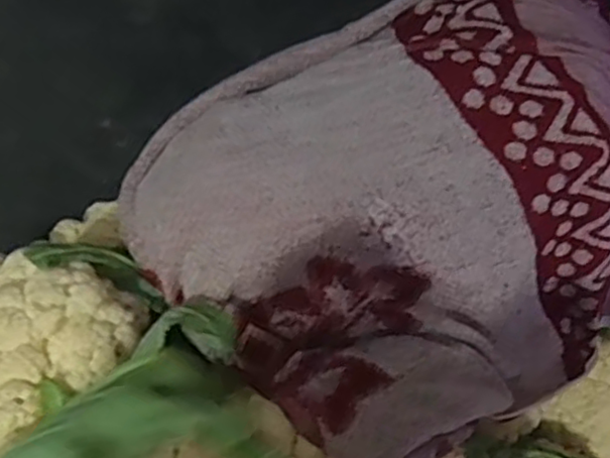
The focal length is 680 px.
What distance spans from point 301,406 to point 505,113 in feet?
0.815

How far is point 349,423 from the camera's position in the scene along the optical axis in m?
0.415

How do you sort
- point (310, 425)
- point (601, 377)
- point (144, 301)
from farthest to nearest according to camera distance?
point (601, 377) > point (144, 301) > point (310, 425)

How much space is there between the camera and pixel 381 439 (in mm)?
411

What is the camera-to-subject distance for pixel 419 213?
0.480 meters

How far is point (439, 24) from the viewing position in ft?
1.672

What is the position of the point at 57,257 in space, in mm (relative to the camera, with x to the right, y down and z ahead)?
(-173, 20, 512)

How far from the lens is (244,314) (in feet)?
1.547

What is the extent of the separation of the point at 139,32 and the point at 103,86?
59 millimetres

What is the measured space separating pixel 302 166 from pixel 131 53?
9.55 inches

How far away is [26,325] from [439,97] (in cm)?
32.7

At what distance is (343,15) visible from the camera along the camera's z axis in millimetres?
660

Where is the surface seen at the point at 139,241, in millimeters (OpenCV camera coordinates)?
(-124, 10, 542)

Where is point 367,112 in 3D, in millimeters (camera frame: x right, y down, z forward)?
(45, -82, 476)

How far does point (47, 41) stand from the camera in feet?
1.886

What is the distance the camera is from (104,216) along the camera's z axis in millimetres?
651

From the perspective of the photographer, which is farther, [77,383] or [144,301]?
[144,301]

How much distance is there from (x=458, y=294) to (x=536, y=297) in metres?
0.090

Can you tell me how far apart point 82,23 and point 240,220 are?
24.2 cm

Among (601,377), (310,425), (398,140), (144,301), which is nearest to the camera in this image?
(310,425)

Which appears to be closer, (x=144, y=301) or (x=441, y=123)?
(x=441, y=123)

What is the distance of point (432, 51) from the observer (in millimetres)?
490

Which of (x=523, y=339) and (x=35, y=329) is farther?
(x=523, y=339)
